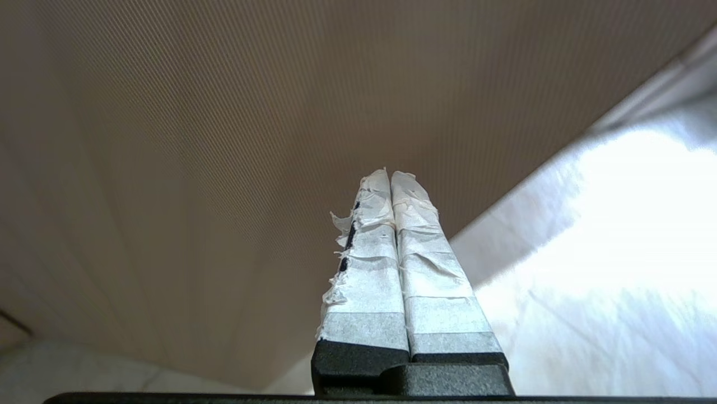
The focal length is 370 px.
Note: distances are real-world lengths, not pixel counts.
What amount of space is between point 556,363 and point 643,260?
731mm

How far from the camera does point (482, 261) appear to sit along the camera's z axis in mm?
1173

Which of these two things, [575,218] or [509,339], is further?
[575,218]

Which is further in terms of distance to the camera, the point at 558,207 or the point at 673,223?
the point at 673,223

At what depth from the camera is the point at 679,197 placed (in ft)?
5.934

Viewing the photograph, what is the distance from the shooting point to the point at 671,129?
7.209 ft

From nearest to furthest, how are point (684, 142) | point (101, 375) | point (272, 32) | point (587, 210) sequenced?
1. point (272, 32)
2. point (101, 375)
3. point (587, 210)
4. point (684, 142)

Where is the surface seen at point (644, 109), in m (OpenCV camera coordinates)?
(1.624, -0.544, 2.062)

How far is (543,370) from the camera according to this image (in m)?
1.029

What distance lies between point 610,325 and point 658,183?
1.022 meters

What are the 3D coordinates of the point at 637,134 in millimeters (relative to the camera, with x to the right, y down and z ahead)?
(1532, -387, 1998)

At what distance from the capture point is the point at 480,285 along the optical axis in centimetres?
112.2

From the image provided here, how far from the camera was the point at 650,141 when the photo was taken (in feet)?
6.614

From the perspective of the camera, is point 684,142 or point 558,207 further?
point 684,142

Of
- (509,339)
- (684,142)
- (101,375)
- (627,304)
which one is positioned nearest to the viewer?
(101,375)

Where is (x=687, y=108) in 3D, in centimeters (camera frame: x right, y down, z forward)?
(223.6, -65.7, 246.6)

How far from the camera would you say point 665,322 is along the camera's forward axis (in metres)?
1.309

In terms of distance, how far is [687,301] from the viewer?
1.415m

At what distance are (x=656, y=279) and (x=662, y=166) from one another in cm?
82.2

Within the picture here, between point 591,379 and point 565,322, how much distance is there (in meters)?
0.170

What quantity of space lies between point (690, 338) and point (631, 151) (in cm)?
97.3

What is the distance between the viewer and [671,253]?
5.067ft
